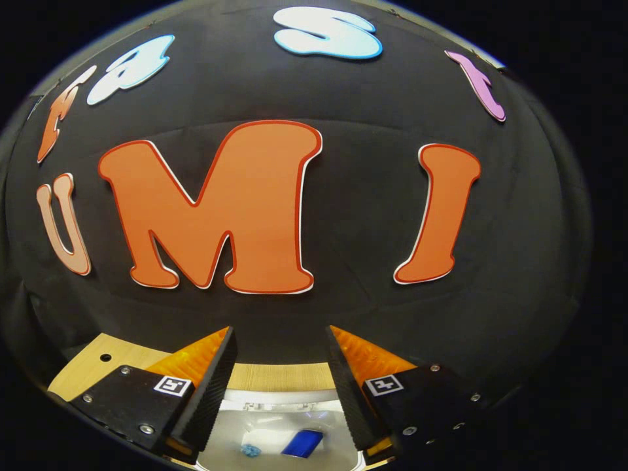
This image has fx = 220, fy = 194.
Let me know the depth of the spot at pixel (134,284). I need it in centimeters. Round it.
Estimated at 29 cm.
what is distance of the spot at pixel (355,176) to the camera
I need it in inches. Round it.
Depth: 10 in.
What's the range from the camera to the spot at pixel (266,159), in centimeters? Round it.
The camera is 23 cm from the spot at pixel (266,159).
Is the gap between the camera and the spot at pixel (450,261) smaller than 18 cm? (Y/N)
N
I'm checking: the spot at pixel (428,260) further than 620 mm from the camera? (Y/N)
N
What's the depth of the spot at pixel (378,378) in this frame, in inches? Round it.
3 in, roughly.
